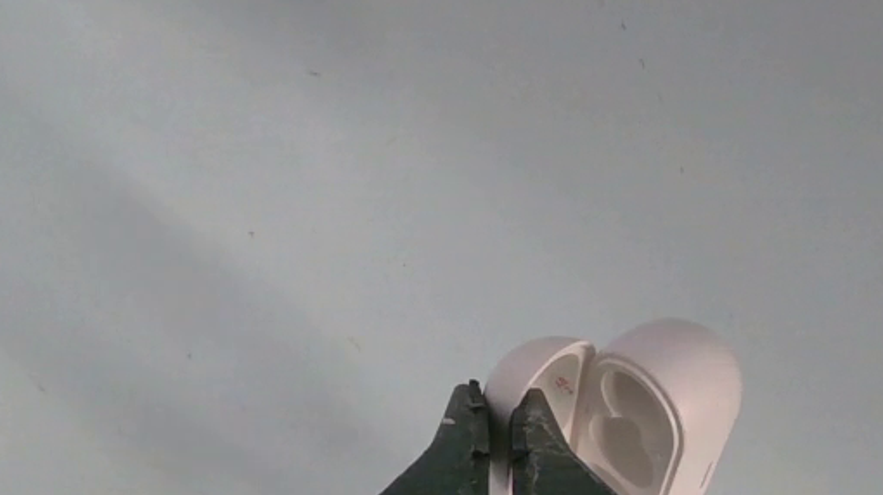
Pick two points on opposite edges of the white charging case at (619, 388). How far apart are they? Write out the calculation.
Actual size: about 4.2 cm
Opposite edges: (540, 339), (721, 452)
Size in pixels = sqrt((721 - 540)^2 + (452 - 339)^2) = 213 px
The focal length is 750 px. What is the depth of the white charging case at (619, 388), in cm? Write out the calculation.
Distance from the camera = focal length * actual size / size in pixels = 750 * 4.2 / 213 = 14.8 cm
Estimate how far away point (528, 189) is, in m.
0.30
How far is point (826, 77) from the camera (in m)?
0.27
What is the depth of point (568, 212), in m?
0.30
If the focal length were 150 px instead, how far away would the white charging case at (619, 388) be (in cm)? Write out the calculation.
Distance from the camera = focal length * actual size / size in pixels = 150 * 4.2 / 213 = 3.0 cm
